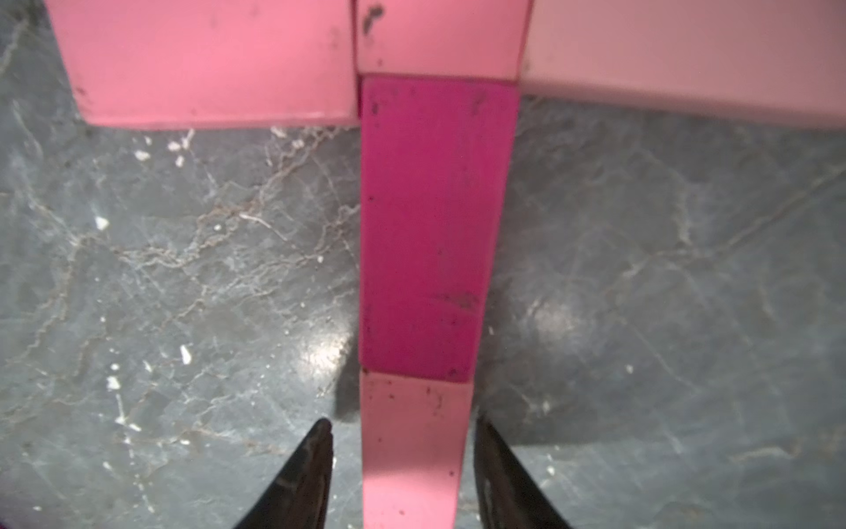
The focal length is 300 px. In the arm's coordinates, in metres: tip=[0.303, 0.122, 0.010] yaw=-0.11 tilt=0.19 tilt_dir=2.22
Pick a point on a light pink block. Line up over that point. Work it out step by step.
Light pink block: pixel (411, 448)
Where the gripper would land: (409, 434)
Gap right in the image ≈ 0.002 m
Gap up in the image ≈ 0.008 m, ignoring height (the point only appears below the landing spot because of the viewpoint)
Image right, in the arm's axes = (cos(yaw), sin(yaw)) = (cos(-0.11), sin(-0.11)) = (0.994, -0.110)
Image up, in the arm's axes = (-sin(yaw), cos(yaw)) = (0.110, 0.994)
Move = gap right * image right + gap up * image up = 0.002 * (0.994, -0.110) + 0.008 * (0.110, 0.994) = (0.003, 0.008) m
Target = tip + move = (0.303, 0.122) + (0.003, 0.008) = (0.306, 0.130) m
Length of the move = sqrt(0.003^2 + 0.008^2) = 0.009 m
Lined up already (within 0.02 m)? 0.009 < 0.02, so yes
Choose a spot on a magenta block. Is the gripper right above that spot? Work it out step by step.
Magenta block: pixel (431, 229)
Where the gripper would land: (409, 434)
Gap right in the image ≈ 0.006 m
Gap up in the image ≈ 0.066 m
Image right, in the arm's axes = (cos(yaw), sin(yaw)) = (cos(-0.11), sin(-0.11)) = (0.994, -0.110)
Image up, in the arm's axes = (-sin(yaw), cos(yaw)) = (0.110, 0.994)
Move = gap right * image right + gap up * image up = 0.006 * (0.994, -0.110) + 0.066 * (0.110, 0.994) = (0.013, 0.065) m
Target = tip + move = (0.303, 0.122) + (0.013, 0.065) = (0.316, 0.187) m
Length of the move = sqrt(0.013^2 + 0.065^2) = 0.066 m
Lined up (within 0.02 m)? 0.066 >= 0.02, so no
